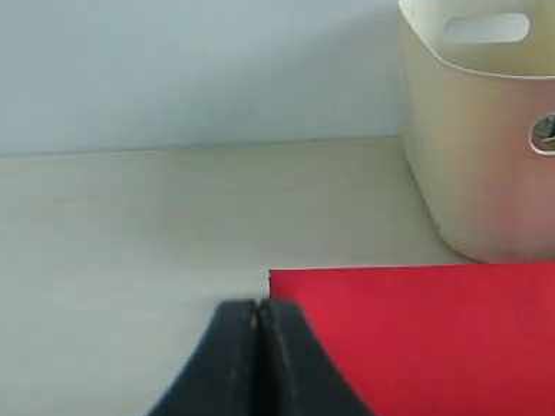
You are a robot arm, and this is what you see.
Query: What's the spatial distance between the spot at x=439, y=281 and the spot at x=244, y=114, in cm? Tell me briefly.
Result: Around 29.1 centimetres.
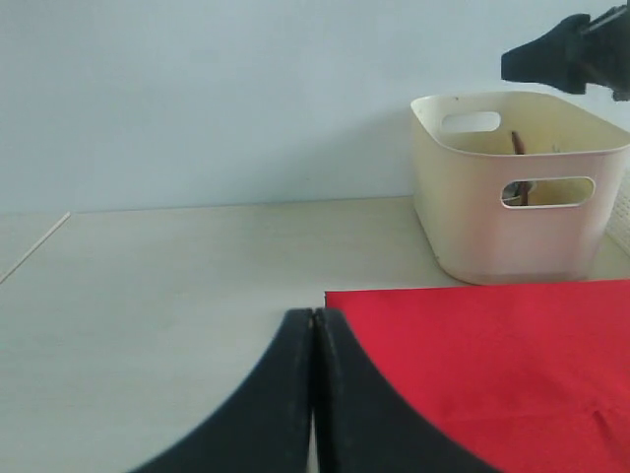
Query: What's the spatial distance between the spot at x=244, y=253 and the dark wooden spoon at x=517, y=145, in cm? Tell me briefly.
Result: Around 37.7 centimetres.
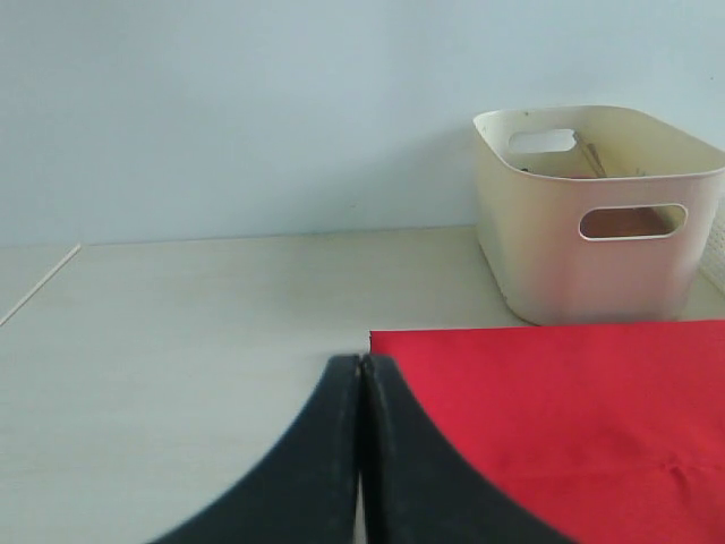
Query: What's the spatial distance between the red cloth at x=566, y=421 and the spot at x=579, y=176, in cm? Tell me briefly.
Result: Around 35.3 centimetres.
